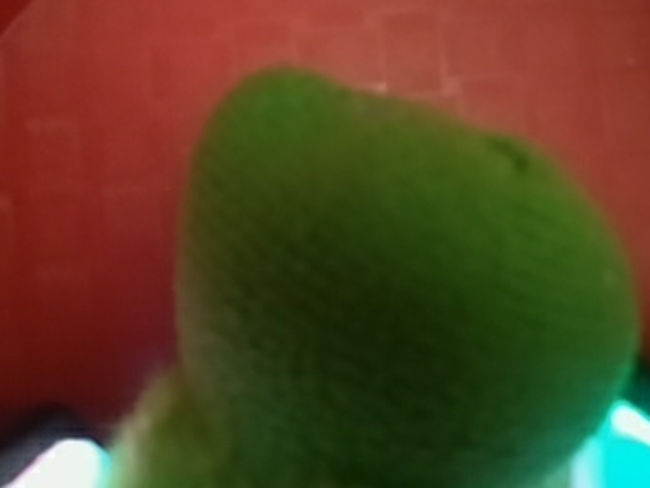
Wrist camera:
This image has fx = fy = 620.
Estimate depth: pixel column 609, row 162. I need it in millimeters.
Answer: 70 mm
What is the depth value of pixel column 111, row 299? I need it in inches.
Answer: 2.7 in
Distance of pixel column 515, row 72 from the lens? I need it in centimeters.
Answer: 7.0 cm
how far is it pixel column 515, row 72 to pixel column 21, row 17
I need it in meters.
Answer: 0.056 m
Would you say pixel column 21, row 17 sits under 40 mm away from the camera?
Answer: no
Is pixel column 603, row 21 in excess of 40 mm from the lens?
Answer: yes
